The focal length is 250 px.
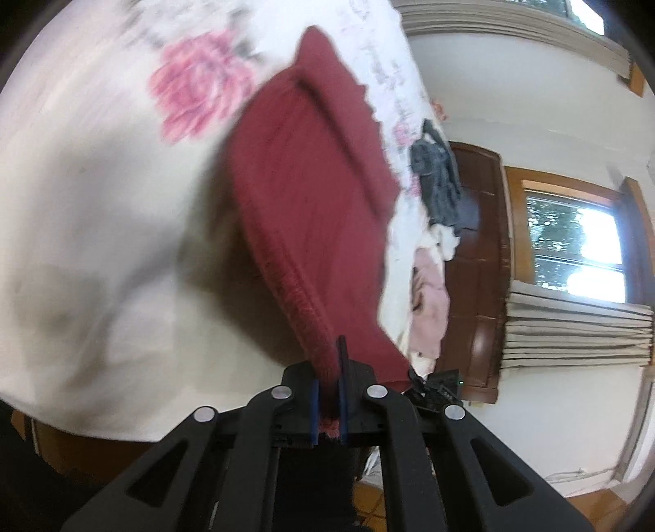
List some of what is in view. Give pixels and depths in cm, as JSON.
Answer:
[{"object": "red knit garment", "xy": [311, 197], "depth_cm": 30.5}]

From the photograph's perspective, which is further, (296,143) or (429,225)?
(429,225)

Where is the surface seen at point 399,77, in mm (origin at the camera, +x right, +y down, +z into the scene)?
(284, -792, 726)

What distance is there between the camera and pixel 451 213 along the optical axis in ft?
3.765

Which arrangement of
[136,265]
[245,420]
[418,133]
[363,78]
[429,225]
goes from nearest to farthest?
[245,420] → [136,265] → [363,78] → [418,133] → [429,225]

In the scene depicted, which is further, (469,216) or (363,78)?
(469,216)

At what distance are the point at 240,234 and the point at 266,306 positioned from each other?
0.080 meters

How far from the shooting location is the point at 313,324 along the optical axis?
0.339 feet

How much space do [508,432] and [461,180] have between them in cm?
171.7

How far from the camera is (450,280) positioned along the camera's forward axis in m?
1.330

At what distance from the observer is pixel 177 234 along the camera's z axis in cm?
16.0

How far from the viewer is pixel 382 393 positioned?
0.077 metres

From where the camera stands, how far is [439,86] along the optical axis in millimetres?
1476

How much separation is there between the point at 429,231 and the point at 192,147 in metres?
1.125

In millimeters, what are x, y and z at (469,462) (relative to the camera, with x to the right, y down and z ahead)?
(35, 46, 43)

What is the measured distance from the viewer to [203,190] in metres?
0.172

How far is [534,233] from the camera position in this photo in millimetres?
1364

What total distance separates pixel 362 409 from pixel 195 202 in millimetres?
177
